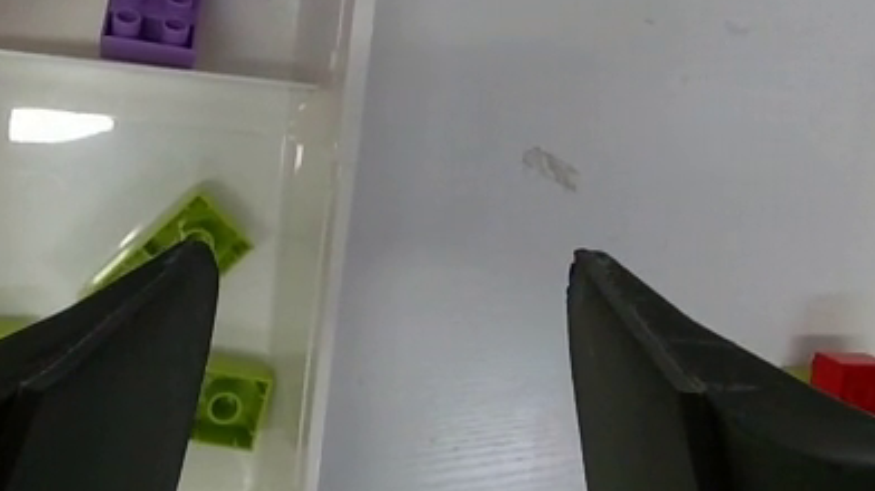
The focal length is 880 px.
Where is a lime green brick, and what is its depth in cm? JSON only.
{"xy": [239, 384], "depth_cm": 35.4}
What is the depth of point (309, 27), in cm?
34.3
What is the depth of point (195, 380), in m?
0.138
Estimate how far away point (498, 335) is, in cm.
40.8
